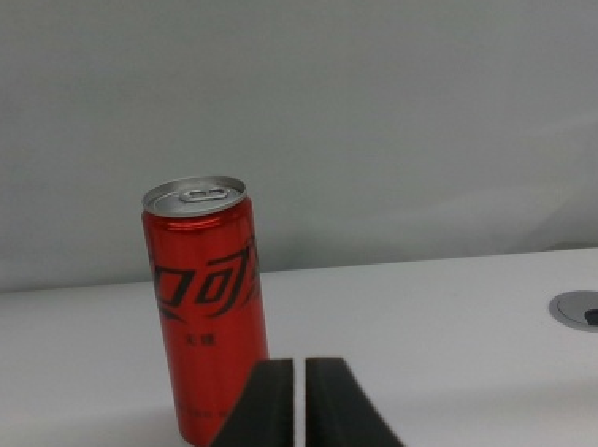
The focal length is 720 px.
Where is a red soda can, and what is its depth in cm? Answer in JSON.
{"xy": [197, 214], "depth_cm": 34.0}
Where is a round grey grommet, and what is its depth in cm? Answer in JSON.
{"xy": [587, 309], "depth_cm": 50.1}
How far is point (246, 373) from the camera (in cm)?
37.9
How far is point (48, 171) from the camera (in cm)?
58.6
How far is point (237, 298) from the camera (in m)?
0.359
